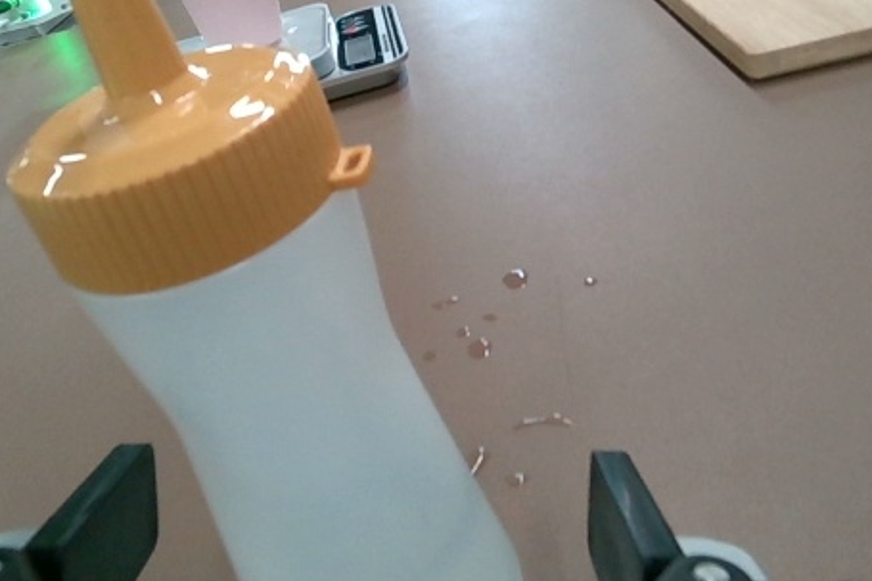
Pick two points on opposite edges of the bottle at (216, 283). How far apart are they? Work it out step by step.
Real size ≈ 4.7 cm
Edge pixels: (111, 342), (359, 204)
Size in the image = sqrt((359 - 111)^2 + (342 - 204)^2) = 284 px
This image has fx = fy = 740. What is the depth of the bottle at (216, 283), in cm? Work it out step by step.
Distance from the camera = focal length * real size / size in the image = 740 * 4.7 / 284 = 12.2 cm
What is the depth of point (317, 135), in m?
0.12
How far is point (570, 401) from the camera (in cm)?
25.4
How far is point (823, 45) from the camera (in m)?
0.40
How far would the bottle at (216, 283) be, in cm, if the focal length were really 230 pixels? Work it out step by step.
Distance from the camera = focal length * real size / size in the image = 230 * 4.7 / 284 = 3.8 cm
